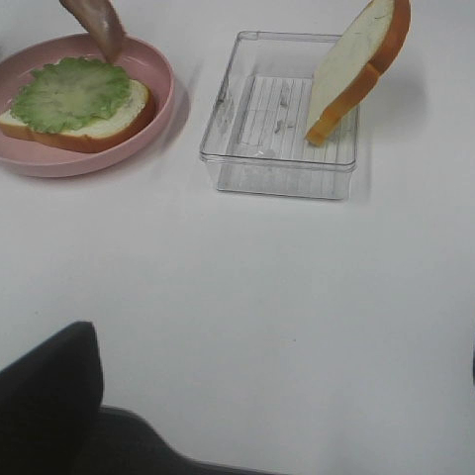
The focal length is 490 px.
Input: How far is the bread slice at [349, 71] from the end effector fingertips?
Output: 35.3 centimetres.
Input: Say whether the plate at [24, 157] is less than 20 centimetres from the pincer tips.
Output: No.
